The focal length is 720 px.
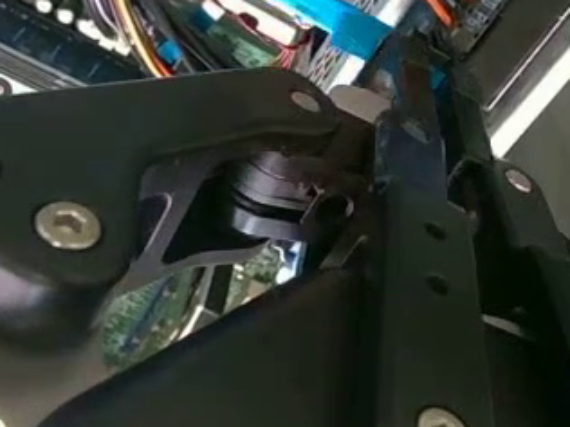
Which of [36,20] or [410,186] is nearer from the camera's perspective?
[410,186]

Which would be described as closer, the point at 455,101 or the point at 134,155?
the point at 134,155

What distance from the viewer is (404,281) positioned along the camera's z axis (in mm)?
80

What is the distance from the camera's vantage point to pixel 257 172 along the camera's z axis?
0.349 feet

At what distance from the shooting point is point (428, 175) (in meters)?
0.108

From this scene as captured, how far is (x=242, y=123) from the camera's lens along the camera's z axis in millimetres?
99

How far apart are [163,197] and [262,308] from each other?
2.3 cm

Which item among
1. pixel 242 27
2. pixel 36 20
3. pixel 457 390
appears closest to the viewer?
pixel 457 390

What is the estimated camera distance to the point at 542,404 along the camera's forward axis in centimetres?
8.2

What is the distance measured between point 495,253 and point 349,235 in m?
0.024

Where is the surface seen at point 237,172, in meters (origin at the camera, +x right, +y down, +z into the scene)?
(-0.007, -0.006, 0.106)

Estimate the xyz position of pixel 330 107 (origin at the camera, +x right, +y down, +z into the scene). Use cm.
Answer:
(0.7, -1.7, 11.4)

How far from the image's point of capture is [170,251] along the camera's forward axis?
10.3cm

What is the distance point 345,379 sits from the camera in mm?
75

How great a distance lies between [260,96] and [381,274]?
0.124 ft

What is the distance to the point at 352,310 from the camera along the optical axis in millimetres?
83

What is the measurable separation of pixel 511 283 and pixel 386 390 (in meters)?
0.042

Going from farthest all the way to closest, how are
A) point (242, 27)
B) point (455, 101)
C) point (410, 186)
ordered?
point (242, 27)
point (455, 101)
point (410, 186)

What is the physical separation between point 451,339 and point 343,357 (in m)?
0.012

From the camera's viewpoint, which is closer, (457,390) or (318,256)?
(457,390)

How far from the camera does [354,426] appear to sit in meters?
0.069

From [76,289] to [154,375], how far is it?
0.035 ft

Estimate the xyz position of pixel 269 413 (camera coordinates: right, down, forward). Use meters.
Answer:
(-0.001, 0.018, 0.069)
